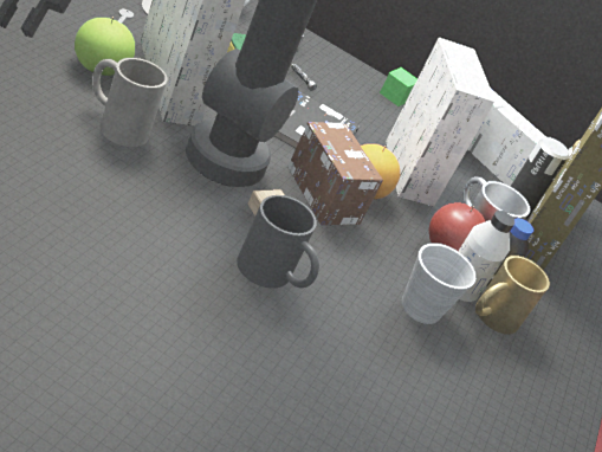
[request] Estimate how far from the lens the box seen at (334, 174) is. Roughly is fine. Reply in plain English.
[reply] Roughly 1.2 metres.
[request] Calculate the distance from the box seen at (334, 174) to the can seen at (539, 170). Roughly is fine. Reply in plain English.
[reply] 0.4 metres
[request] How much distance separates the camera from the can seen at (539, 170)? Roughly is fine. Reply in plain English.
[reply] Depth: 1.4 metres.
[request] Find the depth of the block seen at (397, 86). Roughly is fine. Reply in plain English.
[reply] About 1.6 metres.
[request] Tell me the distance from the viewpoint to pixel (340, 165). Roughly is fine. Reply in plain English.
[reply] Maybe 1.2 metres.
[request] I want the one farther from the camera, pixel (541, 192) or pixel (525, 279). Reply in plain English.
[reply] Looks like pixel (541, 192).
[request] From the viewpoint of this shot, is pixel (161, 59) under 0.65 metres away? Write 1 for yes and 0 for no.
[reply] 0
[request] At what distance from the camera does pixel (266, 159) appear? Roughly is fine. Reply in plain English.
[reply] Around 1.2 metres.
